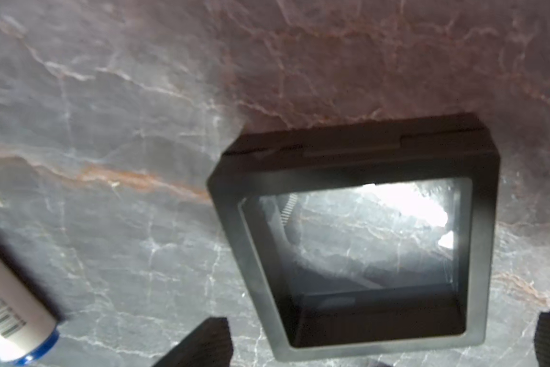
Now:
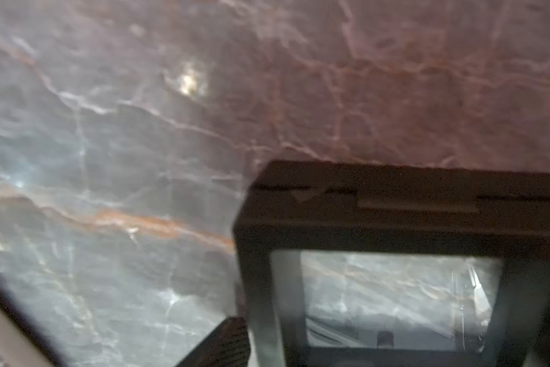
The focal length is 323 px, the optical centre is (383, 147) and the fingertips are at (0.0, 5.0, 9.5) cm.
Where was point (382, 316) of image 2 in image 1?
[338, 257]
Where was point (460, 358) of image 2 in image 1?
[429, 288]
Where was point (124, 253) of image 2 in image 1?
[109, 206]
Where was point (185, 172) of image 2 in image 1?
[156, 129]
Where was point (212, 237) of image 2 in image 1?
[184, 188]
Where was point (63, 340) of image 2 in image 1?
[59, 290]
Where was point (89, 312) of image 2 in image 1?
[81, 263]
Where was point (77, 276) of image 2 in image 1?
[69, 229]
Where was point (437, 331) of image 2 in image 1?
[387, 269]
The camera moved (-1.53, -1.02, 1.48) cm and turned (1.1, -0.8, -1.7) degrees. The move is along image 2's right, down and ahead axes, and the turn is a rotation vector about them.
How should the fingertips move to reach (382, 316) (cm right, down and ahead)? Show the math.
In image 1: (338, 257)
Lens distortion: small
With the camera's turn undone = (338, 257) rotated by (-1.1, 0.8, 1.7) degrees = (339, 262)
Disparity in y = 262 - 316 = -54 px
Pixels from centre = 262 - 147 = 115 px
Depth = (focal length * move down - pixels from centre * move ahead) / disparity = (323 * (-1.02) - 115 * 1.48) / (-54) = (-329.46 - 170.2) / (-54) = -499.66 / (-54) = 9.3 cm
Right of the camera: about 0.0 cm
Down from the camera: about 4.5 cm
From the fingertips = (right, down, depth) - fingertips = (0.0, 4.5, 9.3) - (0.0, 5.0, 9.5) = (0.0, -0.5, -0.2) cm
Between the fingers? yes
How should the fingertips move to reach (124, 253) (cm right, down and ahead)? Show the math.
In image 1: (109, 206)
Lens distortion: small
With the camera's turn undone = (109, 206) rotated by (-1.1, 0.8, 1.7) degrees = (114, 204)
Disparity in y = 204 - 253 = -49 px
Pixels from centre = 204 - 147 = 57 px
Depth = (focal length * move down - pixels from centre * move ahead) / disparity = (323 * (-1.02) - 57 * 1.48) / (-49) = (-329.46 - 84.36) / (-49) = -413.82 / (-49) = 8.4 cm
Right of the camera: about -6.8 cm
Down from the camera: about 2.6 cm
From the fingertips = (right, down, depth) - fingertips = (-6.8, 2.6, 8.4) - (0.0, 5.0, 9.5) = (-6.8, -2.4, -1.1) cm
Between the fingers? no
